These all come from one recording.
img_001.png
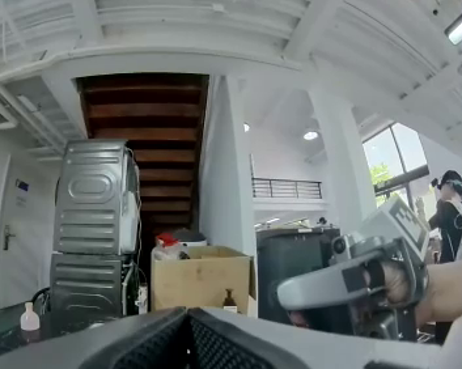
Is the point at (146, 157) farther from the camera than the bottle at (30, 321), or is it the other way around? the point at (146, 157)
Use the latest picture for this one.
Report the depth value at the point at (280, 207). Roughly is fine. 6.3 m
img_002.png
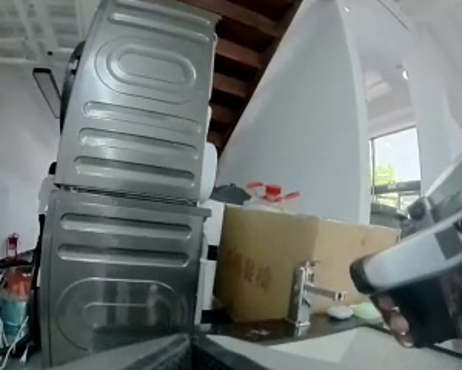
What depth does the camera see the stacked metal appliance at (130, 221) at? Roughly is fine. 0.7 m
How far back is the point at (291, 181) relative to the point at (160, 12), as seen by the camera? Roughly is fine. 0.8 m
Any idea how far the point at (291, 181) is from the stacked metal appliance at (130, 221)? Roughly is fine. 1.2 m
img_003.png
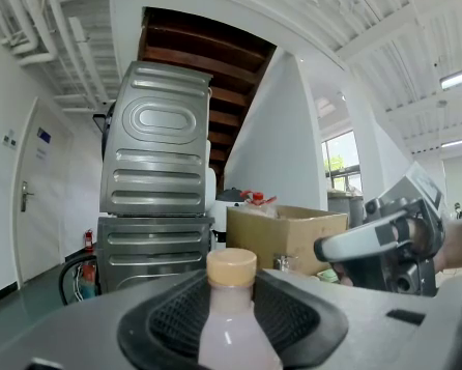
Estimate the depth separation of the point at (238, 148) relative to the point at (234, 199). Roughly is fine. 0.7 m
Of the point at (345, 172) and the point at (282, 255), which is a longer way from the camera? the point at (345, 172)
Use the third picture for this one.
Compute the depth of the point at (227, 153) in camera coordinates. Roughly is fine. 2.3 m
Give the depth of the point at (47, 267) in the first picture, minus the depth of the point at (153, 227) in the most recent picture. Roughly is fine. 1.6 m
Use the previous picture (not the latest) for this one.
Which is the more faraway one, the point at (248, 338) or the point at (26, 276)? the point at (26, 276)
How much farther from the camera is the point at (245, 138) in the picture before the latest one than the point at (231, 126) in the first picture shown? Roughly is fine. 0.7 m
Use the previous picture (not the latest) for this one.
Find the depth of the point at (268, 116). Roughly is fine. 2.0 m
